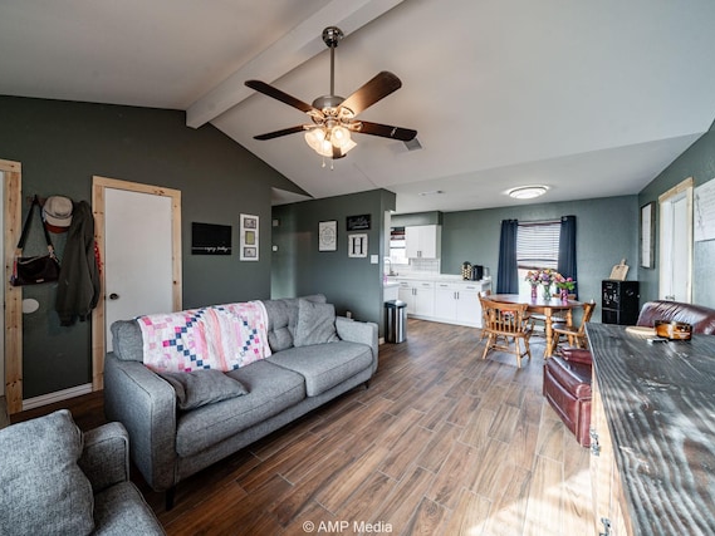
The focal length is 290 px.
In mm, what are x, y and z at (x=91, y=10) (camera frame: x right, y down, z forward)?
(-1583, -1524, 1652)

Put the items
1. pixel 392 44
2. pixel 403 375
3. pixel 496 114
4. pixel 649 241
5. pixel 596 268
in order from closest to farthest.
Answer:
1. pixel 392 44
2. pixel 496 114
3. pixel 403 375
4. pixel 649 241
5. pixel 596 268

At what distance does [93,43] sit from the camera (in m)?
1.90

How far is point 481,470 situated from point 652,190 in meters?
4.27

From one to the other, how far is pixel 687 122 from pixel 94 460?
13.8ft

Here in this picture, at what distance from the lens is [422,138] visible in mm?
3159

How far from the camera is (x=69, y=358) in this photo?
2644 millimetres

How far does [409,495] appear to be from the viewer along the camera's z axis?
162 cm

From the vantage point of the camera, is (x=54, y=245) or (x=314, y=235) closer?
(x=54, y=245)

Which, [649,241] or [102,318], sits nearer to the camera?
[102,318]

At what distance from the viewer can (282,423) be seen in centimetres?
202

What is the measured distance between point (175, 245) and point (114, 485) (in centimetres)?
283

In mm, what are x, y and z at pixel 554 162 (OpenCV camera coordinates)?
(2081, -1122, 3152)

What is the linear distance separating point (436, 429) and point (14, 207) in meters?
3.92

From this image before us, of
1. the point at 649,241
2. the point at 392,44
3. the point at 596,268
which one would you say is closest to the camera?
the point at 392,44

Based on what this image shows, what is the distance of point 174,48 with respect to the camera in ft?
6.99

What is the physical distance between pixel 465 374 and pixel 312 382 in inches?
77.3

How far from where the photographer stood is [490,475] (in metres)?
1.78

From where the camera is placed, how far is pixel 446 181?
393 cm

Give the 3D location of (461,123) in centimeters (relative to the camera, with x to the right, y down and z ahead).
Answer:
(101, -142, 287)

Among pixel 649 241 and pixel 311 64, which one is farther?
pixel 649 241

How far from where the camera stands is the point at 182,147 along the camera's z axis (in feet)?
11.1

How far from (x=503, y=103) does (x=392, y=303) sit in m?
2.91
